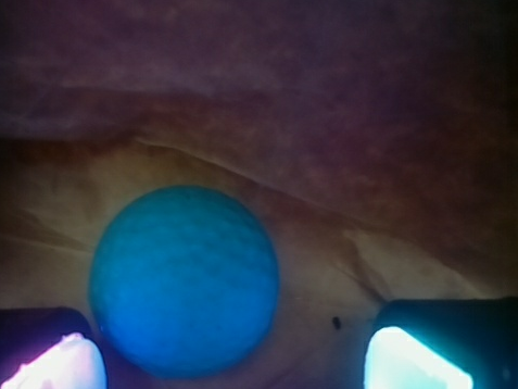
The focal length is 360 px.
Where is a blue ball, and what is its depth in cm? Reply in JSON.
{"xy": [185, 273], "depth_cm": 6.7}
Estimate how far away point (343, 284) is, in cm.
10.1
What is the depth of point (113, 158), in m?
0.093
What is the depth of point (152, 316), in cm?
6.7
